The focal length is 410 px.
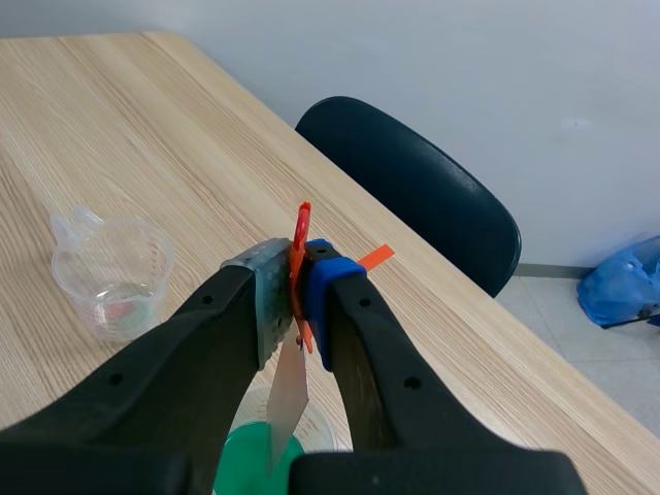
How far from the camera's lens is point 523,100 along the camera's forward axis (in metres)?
1.055

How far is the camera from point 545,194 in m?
1.333

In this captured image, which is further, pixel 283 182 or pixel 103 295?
pixel 283 182

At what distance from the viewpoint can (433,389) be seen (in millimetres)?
64

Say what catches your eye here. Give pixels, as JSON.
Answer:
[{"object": "plate", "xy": [289, 397]}, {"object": "green liquid", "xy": [258, 464]}, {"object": "orange clip", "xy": [301, 232]}]

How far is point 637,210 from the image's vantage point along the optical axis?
1.472 meters

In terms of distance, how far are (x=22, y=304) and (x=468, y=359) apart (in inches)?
18.34

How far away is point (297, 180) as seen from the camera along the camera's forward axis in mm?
605

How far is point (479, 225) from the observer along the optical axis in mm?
584

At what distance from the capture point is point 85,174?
19.61 inches

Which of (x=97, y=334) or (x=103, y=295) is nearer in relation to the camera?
(x=97, y=334)

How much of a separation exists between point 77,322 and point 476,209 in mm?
513

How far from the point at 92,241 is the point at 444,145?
96.9cm

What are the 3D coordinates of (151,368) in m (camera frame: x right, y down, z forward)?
(-0.030, 0.020, 0.065)

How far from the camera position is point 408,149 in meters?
0.641

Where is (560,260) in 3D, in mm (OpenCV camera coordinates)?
(914, 62, 1634)

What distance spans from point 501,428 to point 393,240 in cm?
26.8
